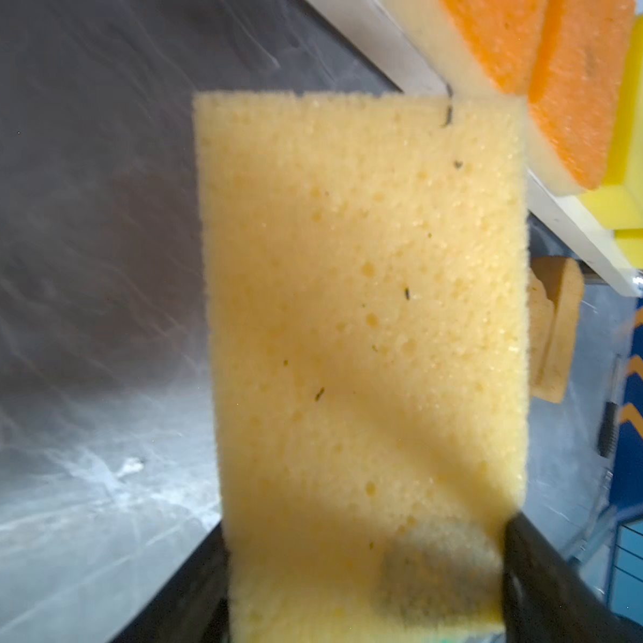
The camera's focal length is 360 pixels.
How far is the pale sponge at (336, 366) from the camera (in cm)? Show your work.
True span ≈ 6.6 cm
Edges: (212, 368), (526, 365)
Span in pixels = √((526 - 212)² + (368 - 365)²) = 314 px
Distance from the camera = focal length · true span / span in pixels = 360 · 6.6 / 314 = 7.6 cm
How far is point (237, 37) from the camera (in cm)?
13.5
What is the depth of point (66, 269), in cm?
10.9
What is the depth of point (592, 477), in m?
0.53
